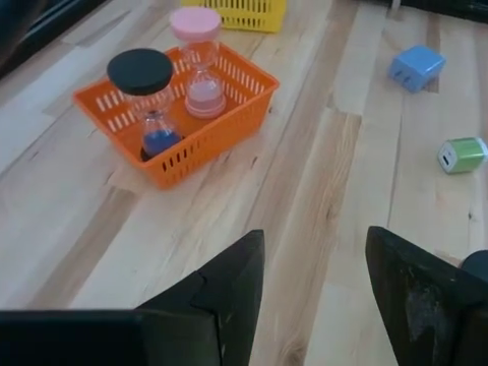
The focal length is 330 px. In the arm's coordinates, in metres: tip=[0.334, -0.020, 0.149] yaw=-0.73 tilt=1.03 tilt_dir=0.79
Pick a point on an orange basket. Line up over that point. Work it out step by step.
Orange basket: pixel (181, 112)
Where the gripper would land: (286, 352)
Offset right in the picture ≈ -0.117 m
Offset up in the picture ≈ 0.231 m
Picture right, in the arm's axes = (cos(yaw), sin(yaw)) = (cos(-0.73), sin(-0.73)) = (0.745, -0.667)
Picture up, in the arm's axes = (-sin(yaw), cos(yaw)) = (0.667, 0.745)
Move = offset right × picture right + offset up × picture up = -0.117 × (0.745, -0.667) + 0.231 × (0.667, 0.745) = (0.067, 0.250) m
Goal = tip + move = (0.334, -0.020) + (0.067, 0.250) = (0.401, 0.230) m
Distance to move = √(0.067² + 0.250²) = 0.259 m
Lined up before the move (within 0.02 m)? 0.259 ≥ 0.02, so no
